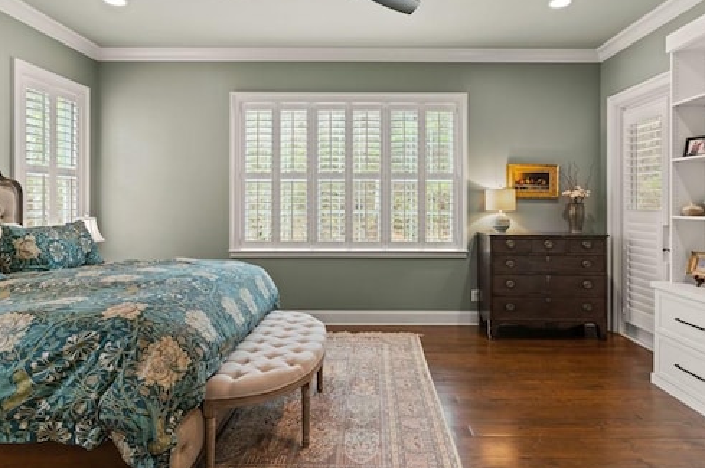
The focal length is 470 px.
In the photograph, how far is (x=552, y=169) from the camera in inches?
184

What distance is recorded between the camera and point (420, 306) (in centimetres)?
488

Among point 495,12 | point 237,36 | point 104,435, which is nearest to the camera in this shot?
point 104,435

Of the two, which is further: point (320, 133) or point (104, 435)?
point (320, 133)

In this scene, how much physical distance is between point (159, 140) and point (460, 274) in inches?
135

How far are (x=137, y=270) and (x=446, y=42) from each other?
3423mm

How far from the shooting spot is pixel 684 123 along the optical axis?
3.04 metres

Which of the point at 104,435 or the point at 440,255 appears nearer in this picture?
the point at 104,435

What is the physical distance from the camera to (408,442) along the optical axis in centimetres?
245

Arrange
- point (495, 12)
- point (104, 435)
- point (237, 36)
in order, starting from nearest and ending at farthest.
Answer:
point (104, 435), point (495, 12), point (237, 36)

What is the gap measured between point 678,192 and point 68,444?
3.69m

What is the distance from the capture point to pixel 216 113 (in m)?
4.90

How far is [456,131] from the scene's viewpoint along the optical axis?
15.8 feet

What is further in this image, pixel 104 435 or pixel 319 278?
pixel 319 278

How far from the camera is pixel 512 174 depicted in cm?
473

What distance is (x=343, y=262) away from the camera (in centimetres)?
489

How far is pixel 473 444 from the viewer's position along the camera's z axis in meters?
2.43

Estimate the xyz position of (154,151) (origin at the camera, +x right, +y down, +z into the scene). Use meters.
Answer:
(-2.04, -0.86, 4.94)

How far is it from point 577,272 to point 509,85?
2029 millimetres

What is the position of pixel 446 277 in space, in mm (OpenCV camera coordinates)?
(986, 448, 4837)

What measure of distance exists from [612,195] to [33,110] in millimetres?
5363

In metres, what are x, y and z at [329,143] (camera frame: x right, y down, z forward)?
(-0.23, -0.96, 4.88)

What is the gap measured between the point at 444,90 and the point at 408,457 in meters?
3.65
